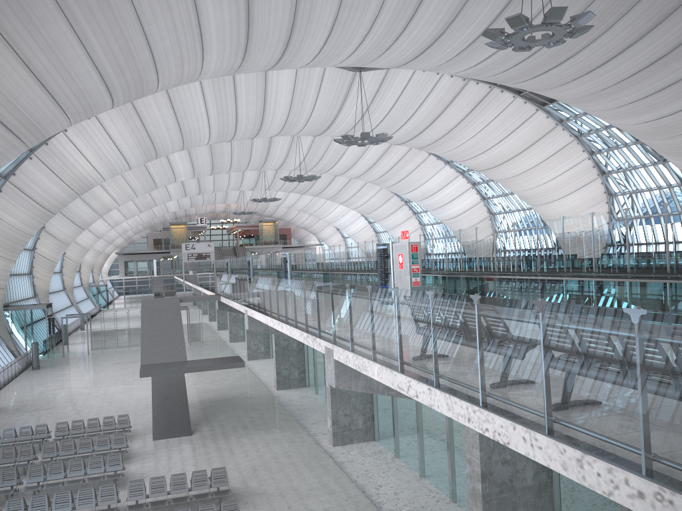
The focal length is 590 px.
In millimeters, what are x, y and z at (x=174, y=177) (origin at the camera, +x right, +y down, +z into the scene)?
(-17146, -8006, 60942)

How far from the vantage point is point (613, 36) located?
29.2m

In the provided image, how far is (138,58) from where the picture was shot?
2374cm

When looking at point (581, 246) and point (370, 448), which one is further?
point (370, 448)

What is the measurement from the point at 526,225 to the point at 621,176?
3800 cm

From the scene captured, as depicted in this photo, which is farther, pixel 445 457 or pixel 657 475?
pixel 445 457

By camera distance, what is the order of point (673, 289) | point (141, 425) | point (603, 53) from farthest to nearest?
point (603, 53) > point (141, 425) > point (673, 289)

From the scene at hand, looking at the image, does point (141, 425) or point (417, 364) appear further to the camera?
point (141, 425)

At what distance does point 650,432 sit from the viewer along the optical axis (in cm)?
363

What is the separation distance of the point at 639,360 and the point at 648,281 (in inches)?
259

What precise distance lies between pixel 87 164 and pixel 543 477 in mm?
36454

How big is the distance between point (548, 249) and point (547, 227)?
55cm

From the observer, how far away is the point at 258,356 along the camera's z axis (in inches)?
1569

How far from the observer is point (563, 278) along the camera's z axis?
11473mm

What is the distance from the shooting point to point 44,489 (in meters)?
17.6

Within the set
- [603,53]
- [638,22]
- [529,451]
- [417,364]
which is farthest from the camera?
[603,53]

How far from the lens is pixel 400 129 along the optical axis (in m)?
47.9

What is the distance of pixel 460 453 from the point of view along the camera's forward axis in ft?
49.5

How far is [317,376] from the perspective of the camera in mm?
28505

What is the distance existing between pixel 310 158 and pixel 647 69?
123 feet

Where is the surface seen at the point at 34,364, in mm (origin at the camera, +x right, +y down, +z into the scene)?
(-20445, 7275, 39457)

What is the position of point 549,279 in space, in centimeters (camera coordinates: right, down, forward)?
(420, 48, 1189)

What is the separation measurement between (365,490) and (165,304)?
14.0 m
